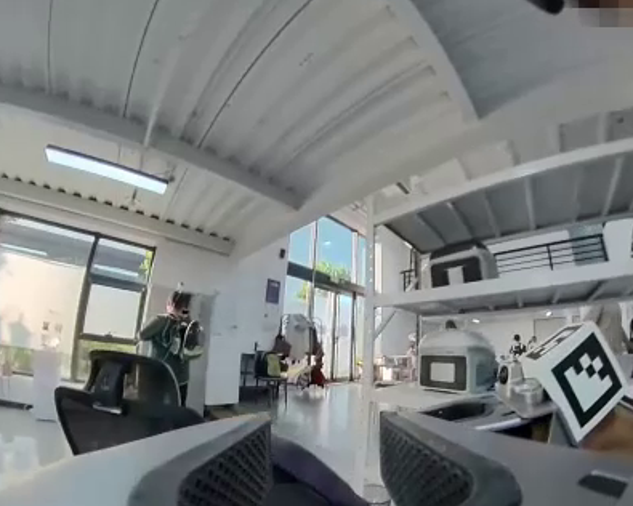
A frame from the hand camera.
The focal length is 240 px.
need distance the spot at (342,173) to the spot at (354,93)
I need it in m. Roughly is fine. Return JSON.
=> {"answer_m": 0.8}
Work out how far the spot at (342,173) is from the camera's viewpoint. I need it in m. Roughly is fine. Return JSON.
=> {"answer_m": 2.4}
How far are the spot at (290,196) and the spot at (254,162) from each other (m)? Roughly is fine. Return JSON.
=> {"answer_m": 0.6}
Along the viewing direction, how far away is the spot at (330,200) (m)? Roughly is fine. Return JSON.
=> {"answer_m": 2.5}
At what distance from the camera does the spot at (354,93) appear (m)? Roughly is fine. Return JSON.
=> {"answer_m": 1.7}
